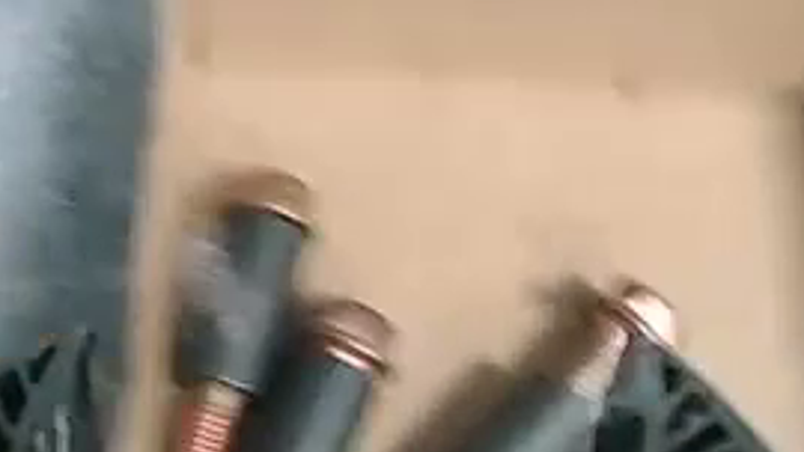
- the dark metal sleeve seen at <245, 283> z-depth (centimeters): 24
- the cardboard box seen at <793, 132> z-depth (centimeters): 27
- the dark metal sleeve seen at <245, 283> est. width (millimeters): 17
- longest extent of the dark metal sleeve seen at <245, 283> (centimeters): 3
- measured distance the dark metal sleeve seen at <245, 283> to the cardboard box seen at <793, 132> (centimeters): 12
